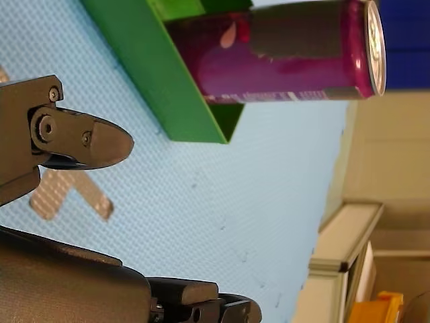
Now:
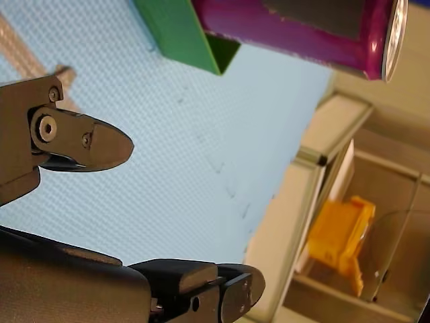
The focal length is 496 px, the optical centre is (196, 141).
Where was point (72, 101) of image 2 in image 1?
[90, 179]
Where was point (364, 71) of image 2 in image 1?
[355, 86]
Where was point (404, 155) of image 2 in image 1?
[421, 241]
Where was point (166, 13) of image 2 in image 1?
[166, 87]
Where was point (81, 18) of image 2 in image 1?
[88, 96]
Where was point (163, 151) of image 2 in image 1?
[186, 236]
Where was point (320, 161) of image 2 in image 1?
[342, 268]
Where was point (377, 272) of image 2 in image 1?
out of view
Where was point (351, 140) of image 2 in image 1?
[368, 242]
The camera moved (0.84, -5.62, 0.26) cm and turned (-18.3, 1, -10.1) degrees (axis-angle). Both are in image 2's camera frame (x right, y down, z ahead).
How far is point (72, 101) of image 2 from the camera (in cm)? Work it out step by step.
In image 1: (90, 179)
Lens distortion: too large to triangulate
Estimated depth ≈ 27.1 cm
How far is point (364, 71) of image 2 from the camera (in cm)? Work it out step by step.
In image 1: (355, 86)
Lens distortion: too large to triangulate
Estimated depth ≈ 23.0 cm
